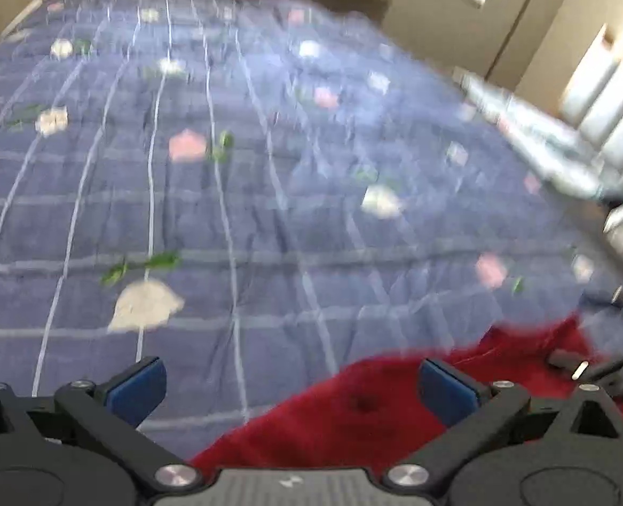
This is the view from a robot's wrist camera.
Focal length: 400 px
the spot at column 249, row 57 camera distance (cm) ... 66.4
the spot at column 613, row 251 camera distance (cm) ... 75.1
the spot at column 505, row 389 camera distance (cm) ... 9.2
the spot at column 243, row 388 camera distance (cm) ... 23.8
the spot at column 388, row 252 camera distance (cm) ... 38.8
